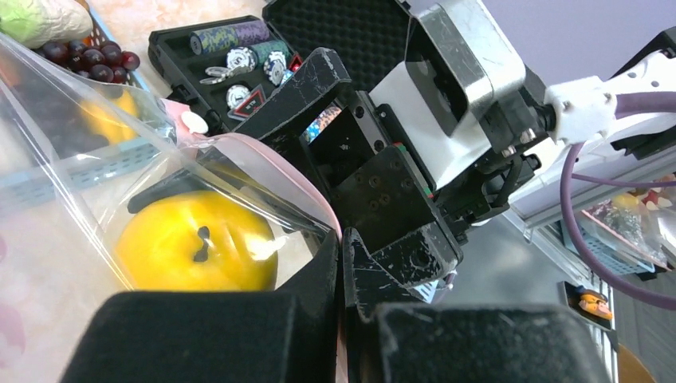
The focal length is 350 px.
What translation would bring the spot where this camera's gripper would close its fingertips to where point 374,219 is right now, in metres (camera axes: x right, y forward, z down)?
(0.015, 0.021, -0.006)

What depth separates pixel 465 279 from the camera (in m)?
0.642

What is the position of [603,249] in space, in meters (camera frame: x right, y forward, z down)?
(0.611, 0.802, 0.136)

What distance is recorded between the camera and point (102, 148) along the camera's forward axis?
17.4 cm

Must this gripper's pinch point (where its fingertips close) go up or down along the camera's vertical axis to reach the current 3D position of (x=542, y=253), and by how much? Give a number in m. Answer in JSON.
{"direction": "down", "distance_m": 0.125}

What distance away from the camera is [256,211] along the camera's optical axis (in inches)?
6.08

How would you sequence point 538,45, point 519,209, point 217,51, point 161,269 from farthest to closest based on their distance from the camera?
point 519,209
point 538,45
point 217,51
point 161,269

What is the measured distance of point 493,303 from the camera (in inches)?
25.49

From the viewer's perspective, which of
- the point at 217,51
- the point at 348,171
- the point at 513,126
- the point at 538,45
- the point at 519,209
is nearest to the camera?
the point at 513,126

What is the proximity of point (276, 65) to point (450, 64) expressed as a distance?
487mm

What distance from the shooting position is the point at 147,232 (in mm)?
148

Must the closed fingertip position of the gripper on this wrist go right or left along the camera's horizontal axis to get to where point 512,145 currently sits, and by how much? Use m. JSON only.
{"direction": "right", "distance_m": 0.064}

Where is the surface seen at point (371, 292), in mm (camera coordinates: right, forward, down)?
(7, 81, 24)

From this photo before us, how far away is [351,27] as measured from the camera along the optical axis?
64.2cm

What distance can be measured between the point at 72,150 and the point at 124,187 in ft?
0.123

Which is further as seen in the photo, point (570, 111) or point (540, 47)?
point (540, 47)

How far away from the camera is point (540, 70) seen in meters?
0.616

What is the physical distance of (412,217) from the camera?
0.513 ft

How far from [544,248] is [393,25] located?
0.607 metres

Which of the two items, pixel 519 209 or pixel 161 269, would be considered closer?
pixel 161 269

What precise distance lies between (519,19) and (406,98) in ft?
1.849

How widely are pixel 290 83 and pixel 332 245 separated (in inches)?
3.40

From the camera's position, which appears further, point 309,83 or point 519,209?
point 519,209

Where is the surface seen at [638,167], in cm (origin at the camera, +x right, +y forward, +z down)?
(49.9, 57.7, -4.0)

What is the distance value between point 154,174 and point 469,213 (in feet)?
0.730

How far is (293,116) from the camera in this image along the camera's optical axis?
0.165m

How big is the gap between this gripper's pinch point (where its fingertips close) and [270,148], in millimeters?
66
